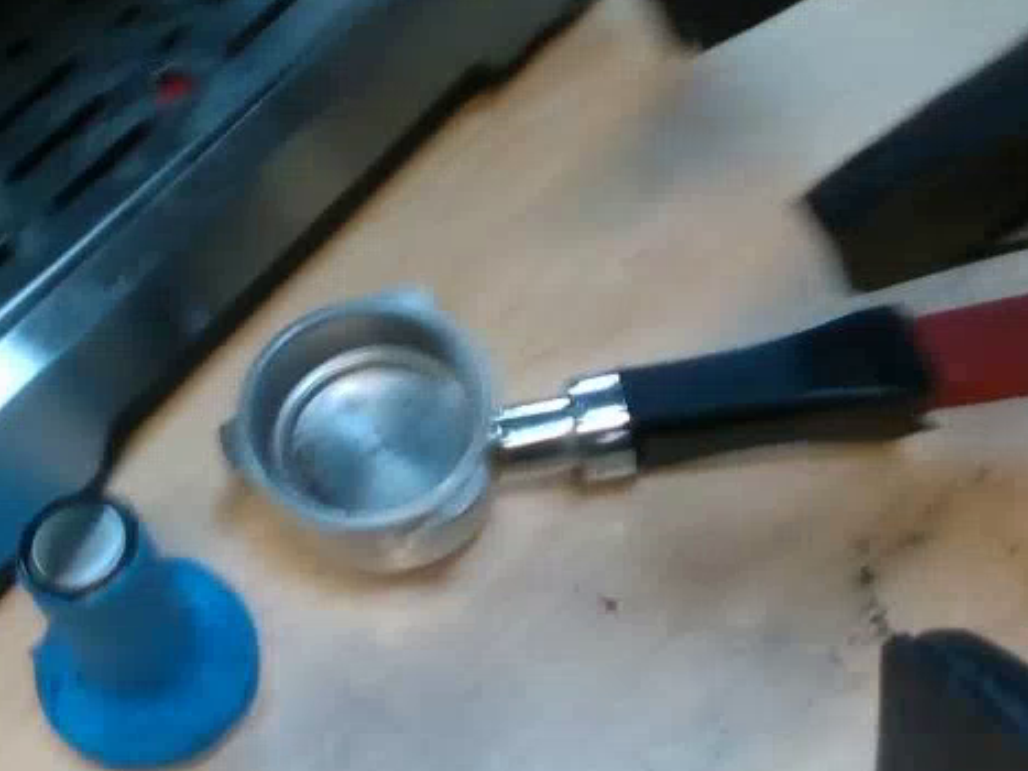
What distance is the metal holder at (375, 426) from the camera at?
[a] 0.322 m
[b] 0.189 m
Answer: [a]
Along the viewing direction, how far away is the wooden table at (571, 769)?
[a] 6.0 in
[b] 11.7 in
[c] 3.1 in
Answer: [b]
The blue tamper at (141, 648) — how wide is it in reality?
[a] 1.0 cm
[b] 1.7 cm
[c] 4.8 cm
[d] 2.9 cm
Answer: [c]
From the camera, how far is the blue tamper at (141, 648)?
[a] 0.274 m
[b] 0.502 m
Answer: [a]
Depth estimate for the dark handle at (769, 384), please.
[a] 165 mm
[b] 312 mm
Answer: [b]
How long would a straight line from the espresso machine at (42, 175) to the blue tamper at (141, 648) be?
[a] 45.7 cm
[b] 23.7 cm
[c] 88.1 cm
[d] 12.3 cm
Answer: [d]
